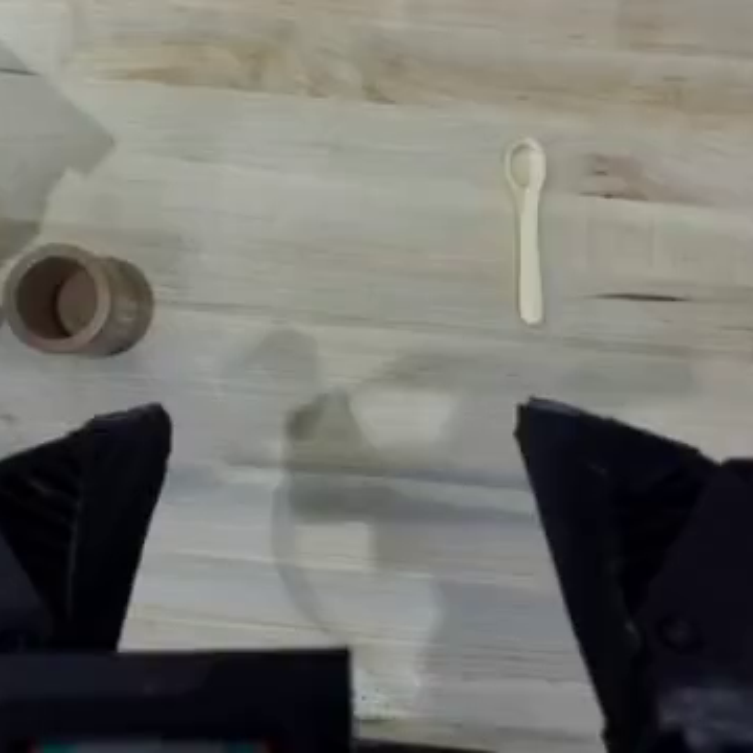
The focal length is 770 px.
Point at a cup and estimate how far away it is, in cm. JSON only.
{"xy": [76, 300], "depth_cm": 44.2}
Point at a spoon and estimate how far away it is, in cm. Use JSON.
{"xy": [526, 220], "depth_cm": 46.1}
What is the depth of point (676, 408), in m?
0.459
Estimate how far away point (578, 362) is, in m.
0.460
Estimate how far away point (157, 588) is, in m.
0.457
